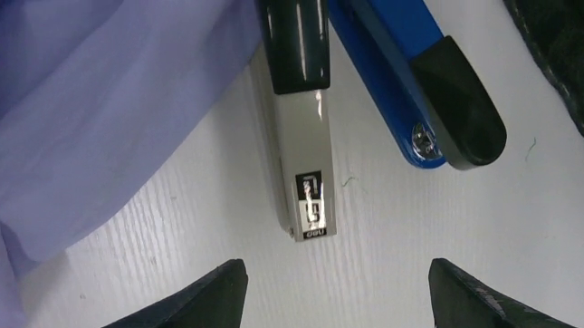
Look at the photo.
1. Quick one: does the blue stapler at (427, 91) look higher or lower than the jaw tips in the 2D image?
higher
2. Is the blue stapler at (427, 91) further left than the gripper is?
no
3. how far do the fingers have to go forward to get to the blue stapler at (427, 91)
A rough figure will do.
8 cm
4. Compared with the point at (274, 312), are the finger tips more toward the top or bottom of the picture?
top
